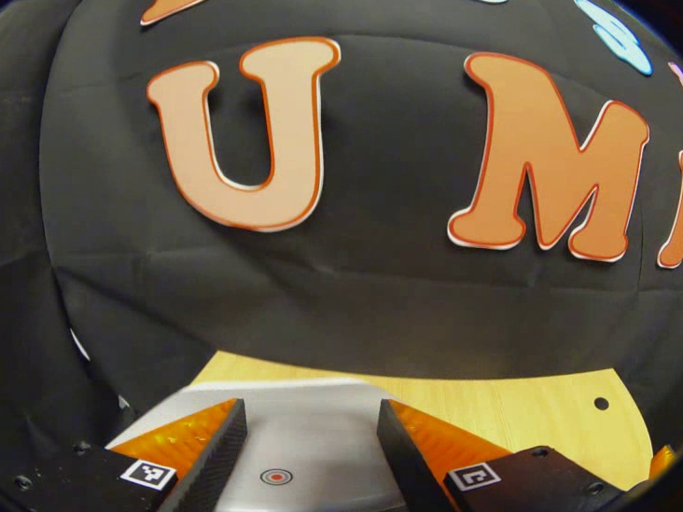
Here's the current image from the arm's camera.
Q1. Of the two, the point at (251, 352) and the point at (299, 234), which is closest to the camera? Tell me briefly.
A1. The nearer one is the point at (299, 234).

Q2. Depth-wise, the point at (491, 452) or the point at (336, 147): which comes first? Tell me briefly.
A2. The point at (491, 452) sits closer.

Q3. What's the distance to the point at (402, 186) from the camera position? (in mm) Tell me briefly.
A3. 407 millimeters or so.

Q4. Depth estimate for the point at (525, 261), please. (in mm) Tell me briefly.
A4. The depth is 437 millimeters.

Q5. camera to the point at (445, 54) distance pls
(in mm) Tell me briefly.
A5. The point at (445, 54) sits about 309 millimeters away.

